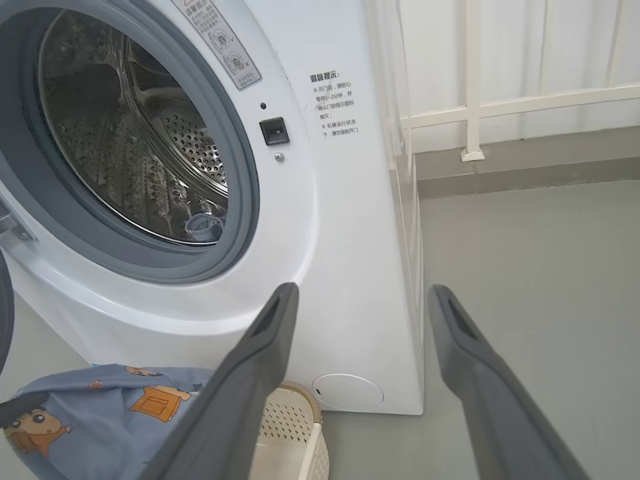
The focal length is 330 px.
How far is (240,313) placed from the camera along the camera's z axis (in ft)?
1.452

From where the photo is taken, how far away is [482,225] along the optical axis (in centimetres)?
83.5

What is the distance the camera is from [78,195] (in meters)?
0.473

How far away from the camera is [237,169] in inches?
12.53

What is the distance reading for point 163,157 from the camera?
59.3cm

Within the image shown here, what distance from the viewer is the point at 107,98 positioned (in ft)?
1.736

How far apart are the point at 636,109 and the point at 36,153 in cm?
143.2

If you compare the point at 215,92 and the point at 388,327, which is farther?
the point at 388,327

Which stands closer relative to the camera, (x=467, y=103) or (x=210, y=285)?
(x=210, y=285)

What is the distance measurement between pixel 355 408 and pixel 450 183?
72.1cm

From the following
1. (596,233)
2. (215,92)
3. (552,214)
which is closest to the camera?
(215,92)

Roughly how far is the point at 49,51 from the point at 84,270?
10.75 inches

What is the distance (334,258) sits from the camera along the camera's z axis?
1.077 feet

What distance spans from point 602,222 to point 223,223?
847 mm

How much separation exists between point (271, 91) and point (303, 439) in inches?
18.48

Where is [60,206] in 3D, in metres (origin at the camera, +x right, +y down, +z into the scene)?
(-0.332, -0.043, 0.442)

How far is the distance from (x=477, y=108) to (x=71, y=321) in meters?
1.042

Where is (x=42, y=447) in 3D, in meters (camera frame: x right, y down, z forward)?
(-0.225, 0.169, 0.273)

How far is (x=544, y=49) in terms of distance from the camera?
2.616 ft

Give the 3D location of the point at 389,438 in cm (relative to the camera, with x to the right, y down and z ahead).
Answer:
(10.3, 29.5, 47.3)

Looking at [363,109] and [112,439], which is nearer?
[363,109]

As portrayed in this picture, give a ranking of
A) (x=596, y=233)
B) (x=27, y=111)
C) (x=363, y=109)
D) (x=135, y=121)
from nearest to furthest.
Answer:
(x=363, y=109)
(x=27, y=111)
(x=135, y=121)
(x=596, y=233)

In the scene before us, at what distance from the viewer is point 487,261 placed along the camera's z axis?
715 mm
